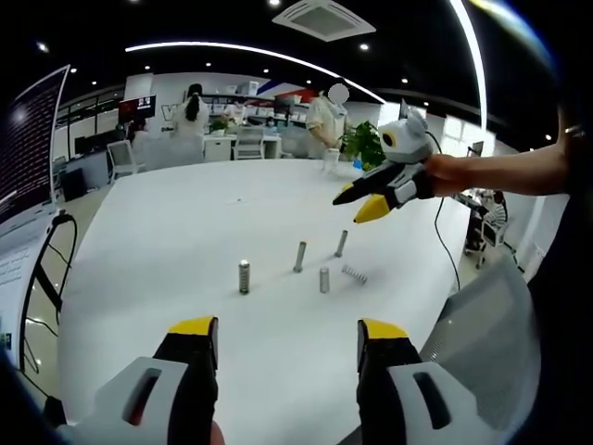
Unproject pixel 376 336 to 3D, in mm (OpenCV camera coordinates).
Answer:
(43, 53, 83)

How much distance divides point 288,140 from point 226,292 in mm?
2662

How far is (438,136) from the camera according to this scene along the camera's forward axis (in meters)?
3.81

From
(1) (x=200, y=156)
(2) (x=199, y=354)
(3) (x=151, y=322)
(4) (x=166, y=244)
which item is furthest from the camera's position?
(1) (x=200, y=156)

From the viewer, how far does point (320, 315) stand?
266mm

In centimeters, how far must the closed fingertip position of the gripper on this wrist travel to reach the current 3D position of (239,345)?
14.3

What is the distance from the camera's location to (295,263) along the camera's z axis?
0.36m

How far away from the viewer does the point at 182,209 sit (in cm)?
48.9

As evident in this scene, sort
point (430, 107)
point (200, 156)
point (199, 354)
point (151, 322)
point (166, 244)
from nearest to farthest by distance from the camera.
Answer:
point (199, 354)
point (151, 322)
point (166, 244)
point (200, 156)
point (430, 107)

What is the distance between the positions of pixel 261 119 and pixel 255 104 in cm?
52.1

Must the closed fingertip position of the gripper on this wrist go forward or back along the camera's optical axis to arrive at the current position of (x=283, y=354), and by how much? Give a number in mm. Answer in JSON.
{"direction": "forward", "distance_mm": 91}

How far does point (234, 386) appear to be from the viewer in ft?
0.52

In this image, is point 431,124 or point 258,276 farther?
point 431,124

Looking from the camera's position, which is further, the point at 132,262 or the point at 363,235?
the point at 363,235

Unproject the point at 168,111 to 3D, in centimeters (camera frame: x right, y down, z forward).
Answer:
(-329.2, -316.0, 370.6)

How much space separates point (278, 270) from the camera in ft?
1.12

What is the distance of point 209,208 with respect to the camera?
0.52 m

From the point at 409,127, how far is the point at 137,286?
48.9 cm

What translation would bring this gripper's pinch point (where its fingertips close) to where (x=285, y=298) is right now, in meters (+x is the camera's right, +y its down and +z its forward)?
(-0.014, 0.045, 0.174)

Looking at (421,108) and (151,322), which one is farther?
(421,108)

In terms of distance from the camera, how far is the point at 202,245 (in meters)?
0.37

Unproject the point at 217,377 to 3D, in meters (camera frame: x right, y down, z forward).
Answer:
(-0.085, 0.166, 0.163)

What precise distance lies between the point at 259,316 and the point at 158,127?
574.5 cm

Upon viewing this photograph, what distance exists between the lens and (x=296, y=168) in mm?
1085

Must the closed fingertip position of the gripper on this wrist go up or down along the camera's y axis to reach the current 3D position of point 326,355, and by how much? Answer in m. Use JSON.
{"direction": "down", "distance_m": 0.099}

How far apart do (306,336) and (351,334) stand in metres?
0.07

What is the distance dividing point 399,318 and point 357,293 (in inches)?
3.52
